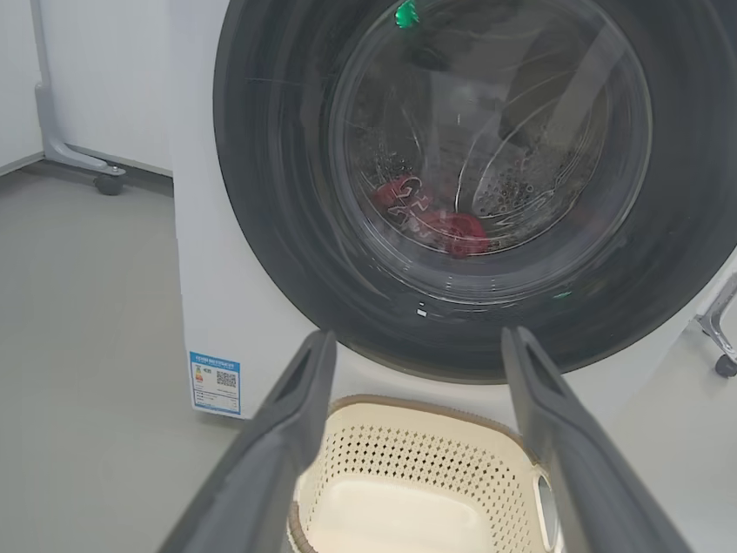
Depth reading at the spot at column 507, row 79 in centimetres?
I'd say 38.1 centimeters.

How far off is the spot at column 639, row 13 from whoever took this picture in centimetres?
The spot at column 639, row 13 sits about 28.3 centimeters away.

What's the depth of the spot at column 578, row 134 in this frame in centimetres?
Maybe 38.7 centimeters.

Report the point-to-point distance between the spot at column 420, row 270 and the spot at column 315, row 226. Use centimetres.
roughly 12.5 centimeters

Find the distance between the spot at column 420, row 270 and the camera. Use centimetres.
Close to 45.8 centimeters.

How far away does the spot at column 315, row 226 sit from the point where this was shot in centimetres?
It's roughly 40.3 centimeters from the lens.

